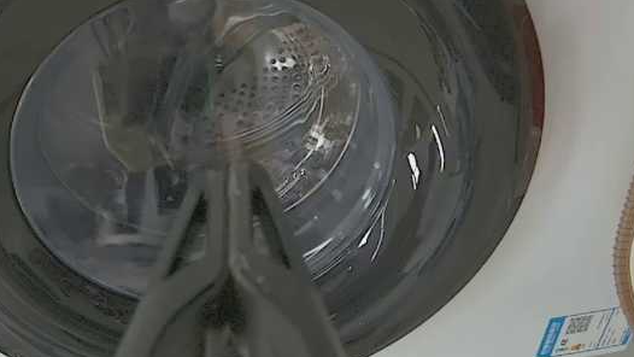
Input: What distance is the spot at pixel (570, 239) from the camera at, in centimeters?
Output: 57.8cm.
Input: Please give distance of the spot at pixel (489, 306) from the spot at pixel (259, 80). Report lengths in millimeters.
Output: 328mm.
